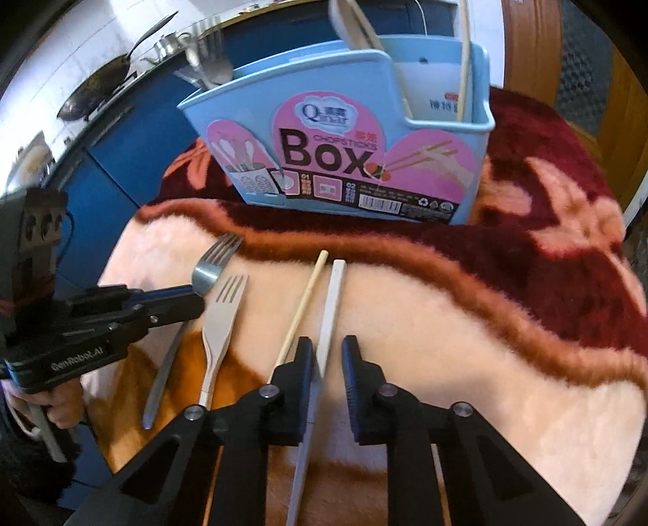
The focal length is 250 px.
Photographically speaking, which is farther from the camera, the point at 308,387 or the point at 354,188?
the point at 354,188

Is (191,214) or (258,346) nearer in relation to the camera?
(258,346)

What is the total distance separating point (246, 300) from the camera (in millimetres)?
153

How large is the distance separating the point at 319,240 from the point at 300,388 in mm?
101

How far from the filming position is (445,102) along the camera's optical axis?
0.376 ft

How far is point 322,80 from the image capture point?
0.083 m

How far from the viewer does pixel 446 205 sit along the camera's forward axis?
132 mm

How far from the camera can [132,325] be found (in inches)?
4.28

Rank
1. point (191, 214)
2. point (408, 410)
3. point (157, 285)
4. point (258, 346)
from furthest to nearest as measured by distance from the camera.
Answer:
point (191, 214)
point (157, 285)
point (258, 346)
point (408, 410)

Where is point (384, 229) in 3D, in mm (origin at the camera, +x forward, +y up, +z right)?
(152, 33, 38)

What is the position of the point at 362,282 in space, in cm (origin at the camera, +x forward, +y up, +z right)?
(13.8, -0.1, 2.1)

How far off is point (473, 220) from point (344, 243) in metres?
0.099

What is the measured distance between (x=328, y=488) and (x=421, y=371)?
0.076 m

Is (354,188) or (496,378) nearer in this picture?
(496,378)

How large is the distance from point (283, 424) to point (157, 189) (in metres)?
0.781

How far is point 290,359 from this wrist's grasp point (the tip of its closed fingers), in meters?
0.020

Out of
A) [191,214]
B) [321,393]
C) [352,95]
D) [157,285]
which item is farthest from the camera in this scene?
[191,214]

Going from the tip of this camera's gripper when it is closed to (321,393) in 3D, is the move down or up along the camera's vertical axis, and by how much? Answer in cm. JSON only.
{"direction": "down", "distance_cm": 2.0}

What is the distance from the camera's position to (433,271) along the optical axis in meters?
0.130

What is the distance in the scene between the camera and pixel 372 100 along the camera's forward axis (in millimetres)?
87

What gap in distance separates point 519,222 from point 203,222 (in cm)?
26.7

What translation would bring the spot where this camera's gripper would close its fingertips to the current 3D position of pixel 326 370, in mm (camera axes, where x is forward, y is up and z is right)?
(-8, -9, 0)

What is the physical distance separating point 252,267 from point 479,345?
0.146 meters

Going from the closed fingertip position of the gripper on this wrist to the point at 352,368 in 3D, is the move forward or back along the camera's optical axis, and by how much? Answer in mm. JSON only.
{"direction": "back", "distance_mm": 36}

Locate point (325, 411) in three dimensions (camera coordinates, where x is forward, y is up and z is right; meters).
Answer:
(0.111, -0.064, 0.000)

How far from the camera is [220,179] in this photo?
25.0cm

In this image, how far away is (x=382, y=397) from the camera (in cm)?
7.4
